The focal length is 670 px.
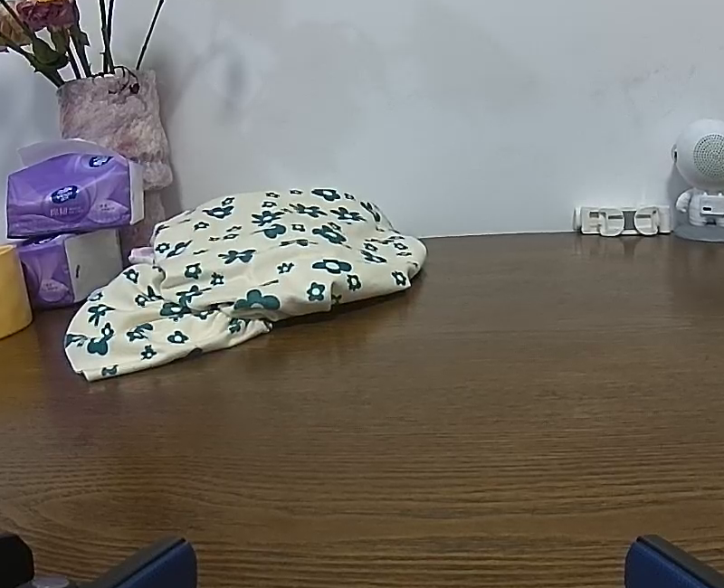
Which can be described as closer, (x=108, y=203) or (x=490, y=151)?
(x=108, y=203)

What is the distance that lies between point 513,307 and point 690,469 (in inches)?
9.78

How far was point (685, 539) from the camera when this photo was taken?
7.77 inches

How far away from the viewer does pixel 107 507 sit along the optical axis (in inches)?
10.41

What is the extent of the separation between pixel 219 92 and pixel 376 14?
21.7cm

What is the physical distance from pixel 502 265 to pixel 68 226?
16.77 inches

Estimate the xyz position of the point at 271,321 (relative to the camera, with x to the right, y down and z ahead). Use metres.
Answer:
(-0.066, 0.019, 0.486)

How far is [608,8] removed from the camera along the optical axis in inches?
27.09

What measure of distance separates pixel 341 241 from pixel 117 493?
33.5 centimetres

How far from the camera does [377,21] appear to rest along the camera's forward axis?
29.59 inches

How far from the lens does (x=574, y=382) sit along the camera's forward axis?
1.103 feet

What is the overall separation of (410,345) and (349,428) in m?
0.116

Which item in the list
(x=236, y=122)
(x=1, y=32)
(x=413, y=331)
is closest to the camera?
(x=413, y=331)

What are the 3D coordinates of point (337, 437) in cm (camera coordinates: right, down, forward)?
(-1.2, 6.6, 30.7)

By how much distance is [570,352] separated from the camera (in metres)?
0.380

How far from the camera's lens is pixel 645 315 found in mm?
434

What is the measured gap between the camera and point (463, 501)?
0.793 ft

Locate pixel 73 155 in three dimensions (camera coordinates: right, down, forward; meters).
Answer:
(-0.303, -0.152, 0.659)

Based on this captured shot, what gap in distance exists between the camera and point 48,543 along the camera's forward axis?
0.239 m

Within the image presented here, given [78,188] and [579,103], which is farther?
[579,103]

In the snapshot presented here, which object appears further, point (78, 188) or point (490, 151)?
point (490, 151)

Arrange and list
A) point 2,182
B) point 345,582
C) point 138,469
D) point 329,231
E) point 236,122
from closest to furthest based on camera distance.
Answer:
point 345,582 → point 138,469 → point 329,231 → point 236,122 → point 2,182

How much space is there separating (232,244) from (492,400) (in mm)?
291
